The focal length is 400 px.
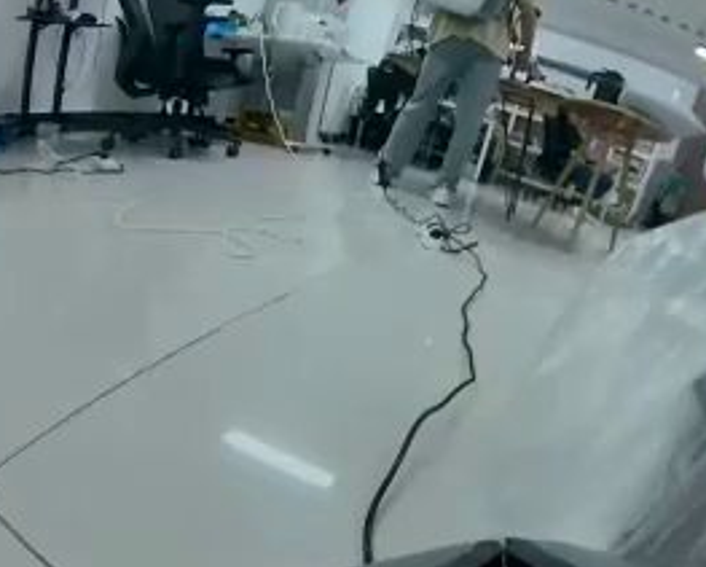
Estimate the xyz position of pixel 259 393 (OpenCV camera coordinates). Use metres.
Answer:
(-0.111, 0.122, 0.478)

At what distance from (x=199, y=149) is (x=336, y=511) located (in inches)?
95.91

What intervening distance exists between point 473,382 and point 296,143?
280.1cm

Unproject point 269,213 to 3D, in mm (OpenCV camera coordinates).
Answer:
(-246, -204, 1271)

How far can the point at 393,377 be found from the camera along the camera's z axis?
542 mm

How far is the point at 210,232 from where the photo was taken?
1015mm

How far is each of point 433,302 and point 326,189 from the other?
3.737ft

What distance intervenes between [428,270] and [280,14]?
2.639 metres

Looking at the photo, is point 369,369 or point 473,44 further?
point 473,44

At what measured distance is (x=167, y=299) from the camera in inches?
26.35

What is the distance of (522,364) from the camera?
620mm

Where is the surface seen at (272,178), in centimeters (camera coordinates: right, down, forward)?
(-35.4, -44.8, 185.7)

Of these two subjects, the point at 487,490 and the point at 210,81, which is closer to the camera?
the point at 487,490

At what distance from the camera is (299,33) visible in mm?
2763

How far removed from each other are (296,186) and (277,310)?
1179 millimetres

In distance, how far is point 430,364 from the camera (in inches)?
23.12

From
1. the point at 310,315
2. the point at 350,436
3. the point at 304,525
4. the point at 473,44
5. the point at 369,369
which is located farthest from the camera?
the point at 473,44

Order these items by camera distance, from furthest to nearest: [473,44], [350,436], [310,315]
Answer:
1. [473,44]
2. [310,315]
3. [350,436]

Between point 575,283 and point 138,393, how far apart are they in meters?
1.205

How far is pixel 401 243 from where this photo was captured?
121.7cm

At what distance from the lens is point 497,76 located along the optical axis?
6.405ft

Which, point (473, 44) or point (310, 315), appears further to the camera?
point (473, 44)

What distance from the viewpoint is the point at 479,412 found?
484mm
